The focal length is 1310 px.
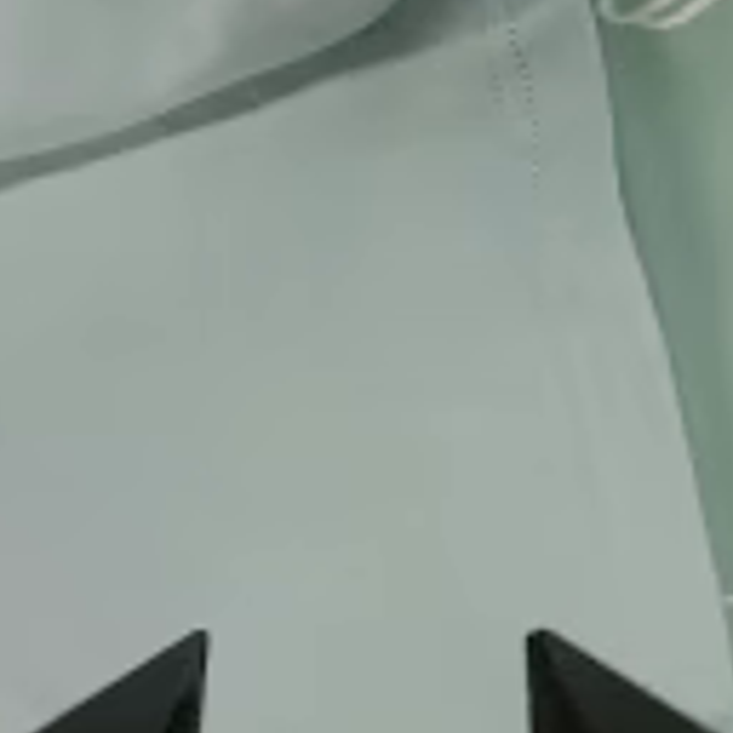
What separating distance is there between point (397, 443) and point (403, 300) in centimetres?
3.3

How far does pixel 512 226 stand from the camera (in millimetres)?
268

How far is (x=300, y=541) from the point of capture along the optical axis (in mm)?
312

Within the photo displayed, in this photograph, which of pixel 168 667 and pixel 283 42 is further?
pixel 283 42

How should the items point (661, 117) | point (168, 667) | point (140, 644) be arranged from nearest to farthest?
point (168, 667)
point (661, 117)
point (140, 644)

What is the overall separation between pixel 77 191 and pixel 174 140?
0.032 meters

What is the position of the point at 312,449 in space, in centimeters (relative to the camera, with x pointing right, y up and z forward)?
(-1.3, -1.9, 30.4)

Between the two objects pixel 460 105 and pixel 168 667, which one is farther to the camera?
pixel 460 105

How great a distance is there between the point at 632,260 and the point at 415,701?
0.393 ft

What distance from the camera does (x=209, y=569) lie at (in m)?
0.327

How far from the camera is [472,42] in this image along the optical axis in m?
0.262

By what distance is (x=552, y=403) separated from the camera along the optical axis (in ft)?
0.898

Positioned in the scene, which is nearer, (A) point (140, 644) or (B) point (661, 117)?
(B) point (661, 117)

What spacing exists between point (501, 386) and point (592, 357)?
21 mm

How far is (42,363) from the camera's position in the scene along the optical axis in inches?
13.15

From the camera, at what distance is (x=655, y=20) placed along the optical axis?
24.5 centimetres

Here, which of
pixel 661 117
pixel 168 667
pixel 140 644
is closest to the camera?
pixel 168 667

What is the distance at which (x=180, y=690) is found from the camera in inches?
6.65

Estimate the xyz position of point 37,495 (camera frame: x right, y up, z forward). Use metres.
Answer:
(-0.087, -0.034, 0.346)

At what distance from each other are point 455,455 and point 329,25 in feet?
0.312

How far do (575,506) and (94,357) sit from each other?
0.126 metres

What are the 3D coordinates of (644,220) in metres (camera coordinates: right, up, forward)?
(0.054, 0.028, 0.255)

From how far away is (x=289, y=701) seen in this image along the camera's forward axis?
0.327 meters
